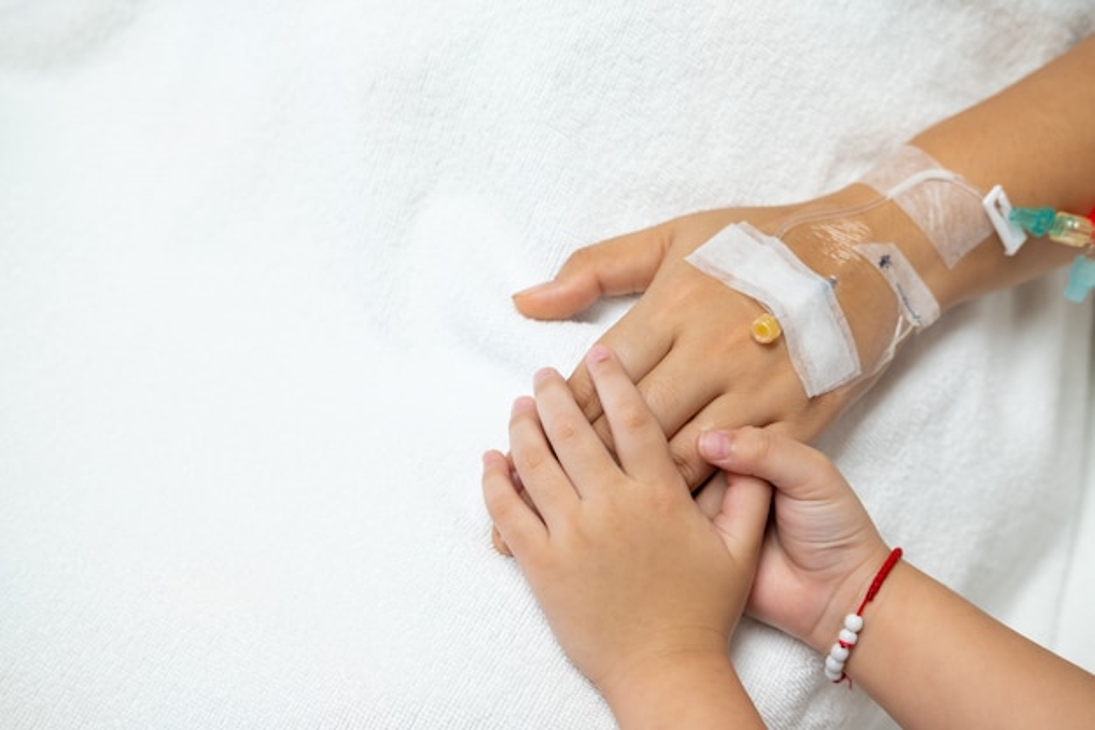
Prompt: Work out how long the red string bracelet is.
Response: 52 millimeters.

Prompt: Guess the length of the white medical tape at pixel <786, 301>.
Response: 74 millimeters.

